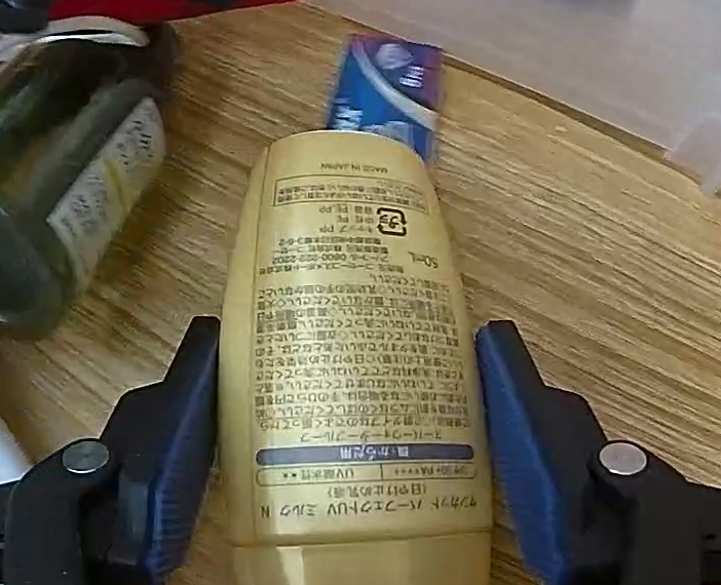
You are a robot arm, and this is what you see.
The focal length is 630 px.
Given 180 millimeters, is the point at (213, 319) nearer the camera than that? yes
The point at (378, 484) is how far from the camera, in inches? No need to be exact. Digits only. 4
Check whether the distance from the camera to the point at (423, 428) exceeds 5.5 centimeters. yes
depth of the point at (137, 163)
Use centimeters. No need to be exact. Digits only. 12
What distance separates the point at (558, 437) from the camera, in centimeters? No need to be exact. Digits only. 9
